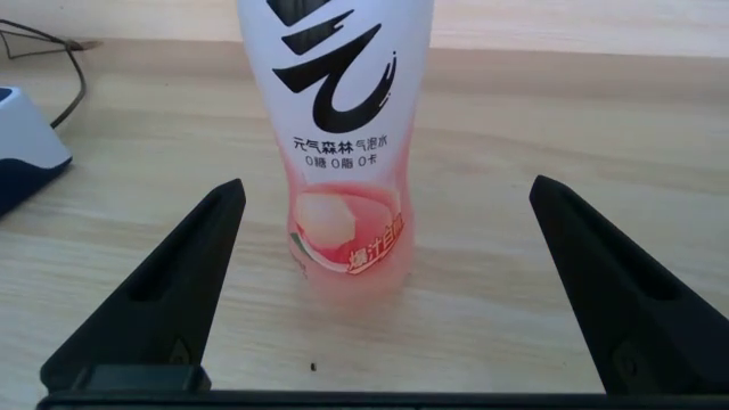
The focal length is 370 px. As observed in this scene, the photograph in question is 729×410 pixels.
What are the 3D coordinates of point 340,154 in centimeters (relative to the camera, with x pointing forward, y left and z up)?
(13.2, 0.9, 1.7)

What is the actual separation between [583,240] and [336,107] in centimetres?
7.9

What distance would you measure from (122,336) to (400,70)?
0.10 meters

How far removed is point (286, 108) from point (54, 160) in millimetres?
269

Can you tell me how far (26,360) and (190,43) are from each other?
41.5cm

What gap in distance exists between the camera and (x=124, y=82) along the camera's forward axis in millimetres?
409

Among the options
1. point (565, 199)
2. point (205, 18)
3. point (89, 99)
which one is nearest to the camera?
point (565, 199)

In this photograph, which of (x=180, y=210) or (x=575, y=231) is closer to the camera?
(x=575, y=231)

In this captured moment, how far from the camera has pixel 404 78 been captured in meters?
0.12

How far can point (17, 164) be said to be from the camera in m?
0.26

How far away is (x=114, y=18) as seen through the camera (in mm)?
525

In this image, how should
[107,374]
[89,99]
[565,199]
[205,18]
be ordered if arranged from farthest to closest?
[205,18] > [89,99] > [565,199] > [107,374]

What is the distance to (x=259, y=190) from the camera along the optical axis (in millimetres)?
268

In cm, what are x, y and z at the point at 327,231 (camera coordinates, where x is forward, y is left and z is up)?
(15.8, 1.6, -1.2)

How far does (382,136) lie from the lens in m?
0.13

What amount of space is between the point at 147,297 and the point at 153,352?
1.4 centimetres

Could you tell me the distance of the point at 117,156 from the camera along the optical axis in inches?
12.16

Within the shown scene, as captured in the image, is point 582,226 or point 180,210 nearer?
point 582,226

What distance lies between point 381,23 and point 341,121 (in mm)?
32

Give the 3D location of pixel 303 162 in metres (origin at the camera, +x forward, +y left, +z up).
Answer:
(0.138, 0.023, 0.015)

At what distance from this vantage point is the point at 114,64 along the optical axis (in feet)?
1.47

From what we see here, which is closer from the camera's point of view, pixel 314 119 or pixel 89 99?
pixel 314 119

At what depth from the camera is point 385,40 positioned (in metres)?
0.11
